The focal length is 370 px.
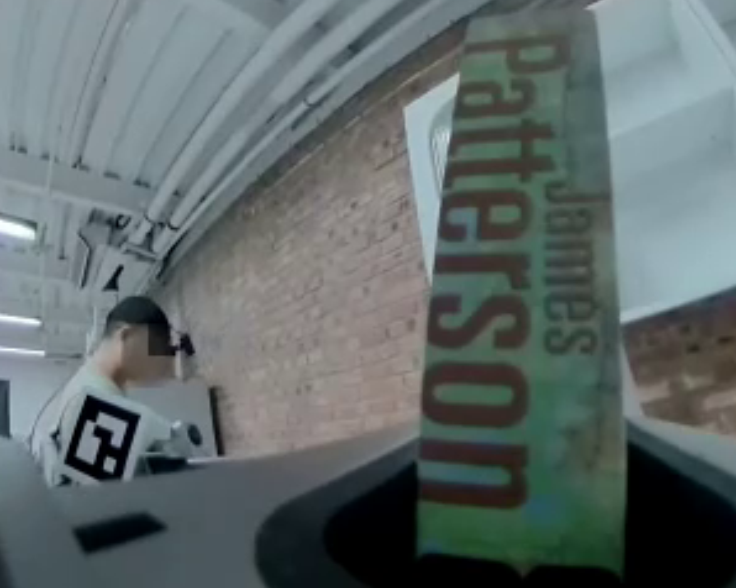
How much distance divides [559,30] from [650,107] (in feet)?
2.871

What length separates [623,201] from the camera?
68.2 cm

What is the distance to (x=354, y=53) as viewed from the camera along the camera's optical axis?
1.445 m

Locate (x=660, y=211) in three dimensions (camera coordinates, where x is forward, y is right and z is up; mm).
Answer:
(617, 616, 167)

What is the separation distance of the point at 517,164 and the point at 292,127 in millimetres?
2016

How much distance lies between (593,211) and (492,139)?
34 mm

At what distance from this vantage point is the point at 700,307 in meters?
0.609

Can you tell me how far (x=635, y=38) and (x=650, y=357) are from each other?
2.577 ft

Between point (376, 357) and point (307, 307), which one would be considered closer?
point (376, 357)

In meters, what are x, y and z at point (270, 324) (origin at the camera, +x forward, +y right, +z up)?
(2.019, -0.492, -0.157)

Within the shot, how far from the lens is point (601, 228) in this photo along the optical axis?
0.234ft

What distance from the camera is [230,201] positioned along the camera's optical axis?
2.586 m

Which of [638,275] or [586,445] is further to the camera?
[638,275]

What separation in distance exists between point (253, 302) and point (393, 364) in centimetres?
112.3

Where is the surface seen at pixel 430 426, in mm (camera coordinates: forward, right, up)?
(84, 13, -30)

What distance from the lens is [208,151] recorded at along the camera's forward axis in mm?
2150

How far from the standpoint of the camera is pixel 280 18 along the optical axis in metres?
1.515

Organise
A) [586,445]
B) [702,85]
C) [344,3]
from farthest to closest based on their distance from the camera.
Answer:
[344,3], [702,85], [586,445]

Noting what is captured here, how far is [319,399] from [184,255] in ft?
7.370

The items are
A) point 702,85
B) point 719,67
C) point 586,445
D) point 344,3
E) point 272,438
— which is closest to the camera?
point 586,445

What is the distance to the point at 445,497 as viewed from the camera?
3.05 inches

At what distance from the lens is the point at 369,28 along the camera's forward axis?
1278 millimetres

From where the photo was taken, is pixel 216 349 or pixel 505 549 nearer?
pixel 505 549
